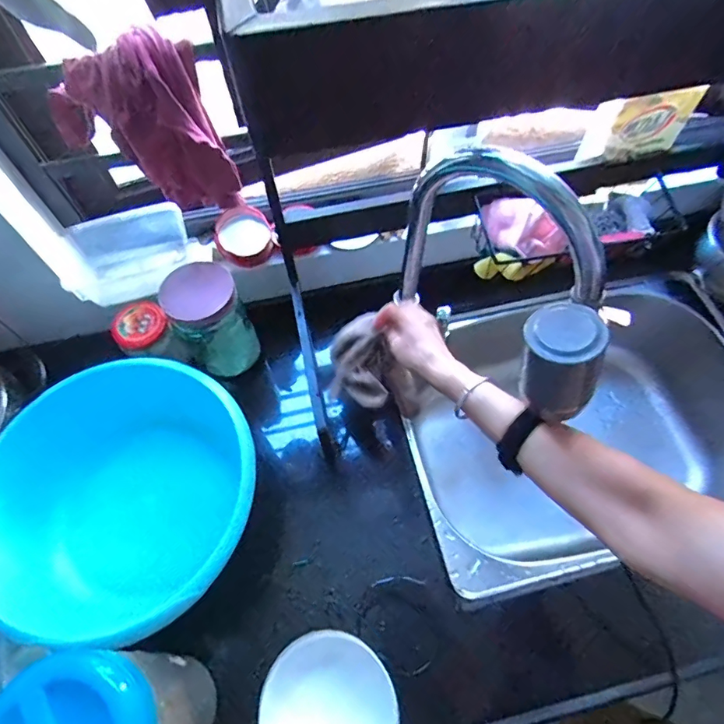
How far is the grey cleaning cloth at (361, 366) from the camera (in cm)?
60.5
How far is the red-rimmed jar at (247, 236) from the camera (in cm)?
65.7
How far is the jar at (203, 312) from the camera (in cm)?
65.0
